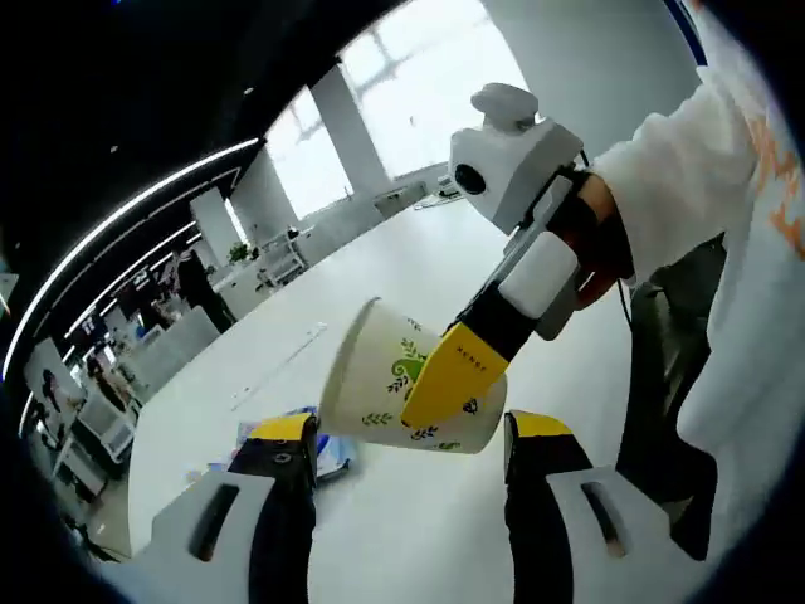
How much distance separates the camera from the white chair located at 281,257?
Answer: Measured from the camera, the white chair located at 281,257 is 3.105 metres away.
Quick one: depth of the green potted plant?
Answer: Along the camera's viewing axis, the green potted plant is 3.076 metres out.
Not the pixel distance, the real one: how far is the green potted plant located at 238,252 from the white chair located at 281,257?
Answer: The white chair located at 281,257 lies at a distance from the green potted plant located at 238,252 of about 0.720 metres.
